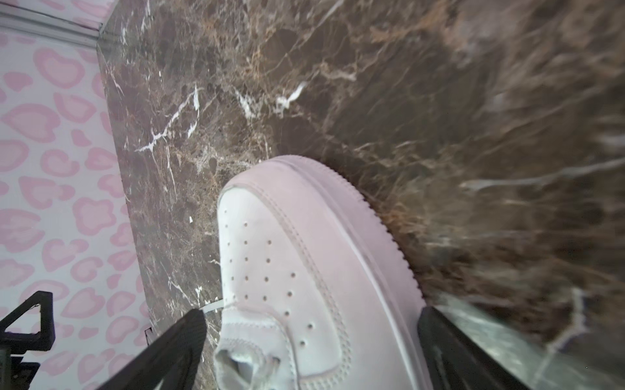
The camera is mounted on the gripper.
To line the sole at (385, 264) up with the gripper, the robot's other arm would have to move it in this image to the left.
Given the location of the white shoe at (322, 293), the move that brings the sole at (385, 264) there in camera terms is 0.03 m left, 0.01 m down and 0.01 m back.
